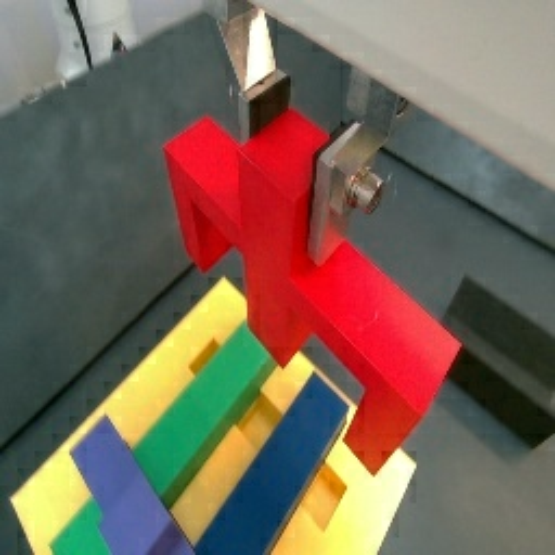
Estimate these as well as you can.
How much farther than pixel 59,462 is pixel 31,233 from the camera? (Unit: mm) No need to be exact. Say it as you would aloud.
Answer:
seventy millimetres
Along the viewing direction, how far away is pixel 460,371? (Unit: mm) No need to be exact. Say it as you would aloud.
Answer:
three hundred fifty-five millimetres
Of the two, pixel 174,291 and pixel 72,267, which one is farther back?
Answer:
pixel 174,291
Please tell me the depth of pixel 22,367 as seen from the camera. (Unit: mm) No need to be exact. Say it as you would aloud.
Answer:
three hundred forty millimetres
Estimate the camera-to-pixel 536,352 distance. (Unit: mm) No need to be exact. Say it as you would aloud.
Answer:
three hundred sixty-three millimetres
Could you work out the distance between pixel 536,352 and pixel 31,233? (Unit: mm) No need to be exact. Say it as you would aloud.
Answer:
five hundred forty-two millimetres
